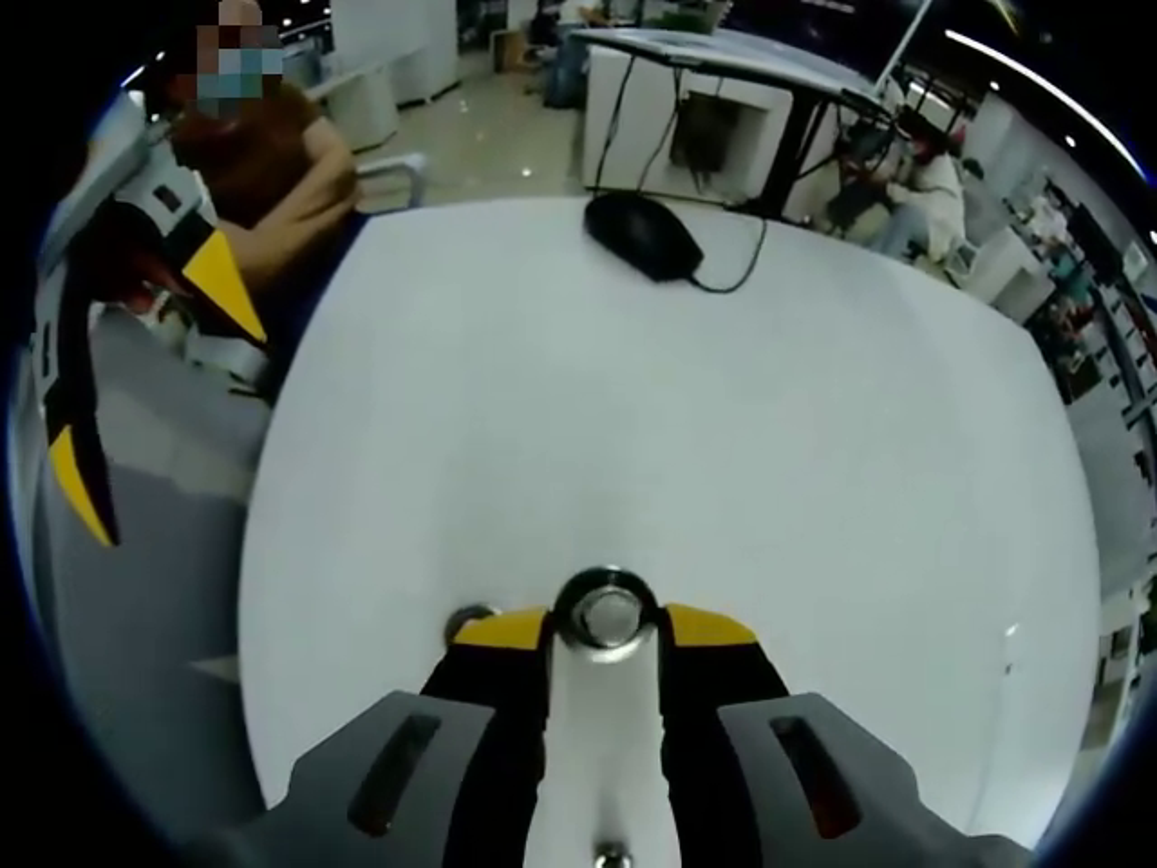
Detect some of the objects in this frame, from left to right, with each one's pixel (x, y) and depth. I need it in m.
1. gray chair: [414, 165]; 0.610 m
2. small round metal object: [469, 613]; 0.163 m
3. small round metal object: [606, 613]; 0.115 m
4. black computer mouse: [637, 228]; 0.256 m
5. white desk: [845, 454]; 0.213 m

